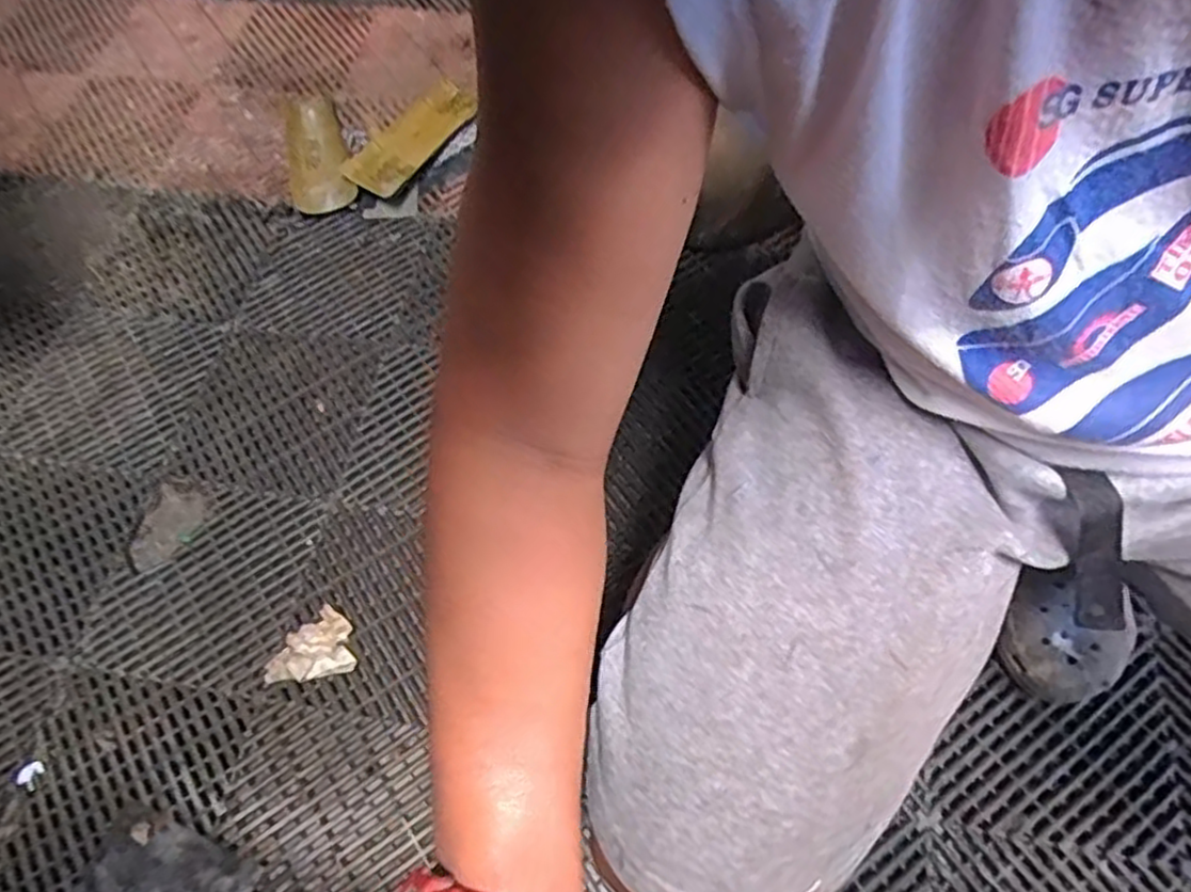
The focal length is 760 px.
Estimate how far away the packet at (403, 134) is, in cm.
101.4
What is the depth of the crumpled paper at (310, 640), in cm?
71.5
